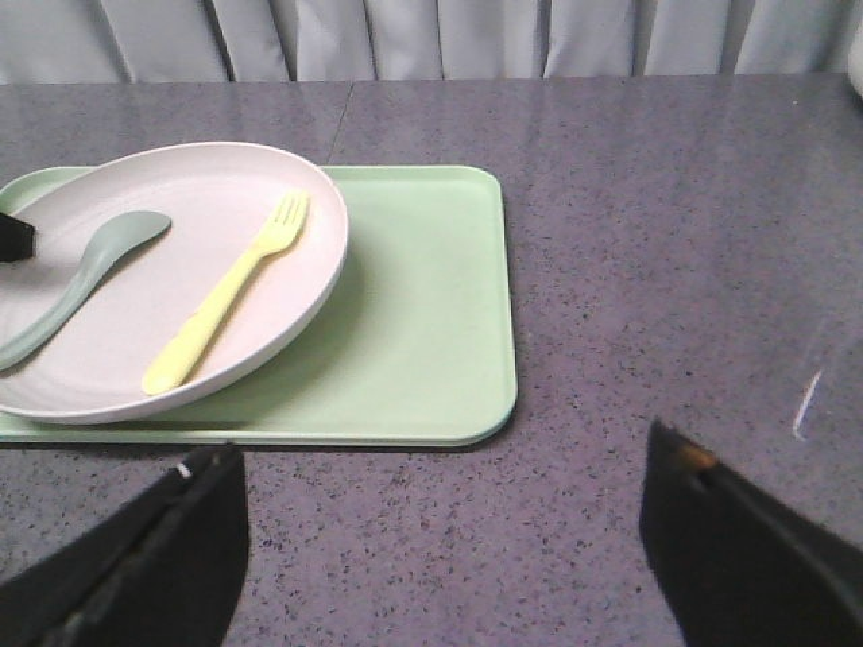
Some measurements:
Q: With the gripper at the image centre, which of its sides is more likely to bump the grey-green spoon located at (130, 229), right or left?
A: left
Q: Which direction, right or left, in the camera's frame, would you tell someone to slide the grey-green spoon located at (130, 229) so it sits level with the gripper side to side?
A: right
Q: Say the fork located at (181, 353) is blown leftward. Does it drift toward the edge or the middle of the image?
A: the edge
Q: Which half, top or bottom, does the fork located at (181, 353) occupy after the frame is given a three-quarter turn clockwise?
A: bottom
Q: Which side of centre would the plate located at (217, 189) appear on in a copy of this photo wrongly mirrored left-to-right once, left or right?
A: right
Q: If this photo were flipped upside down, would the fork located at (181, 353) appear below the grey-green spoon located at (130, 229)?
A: no
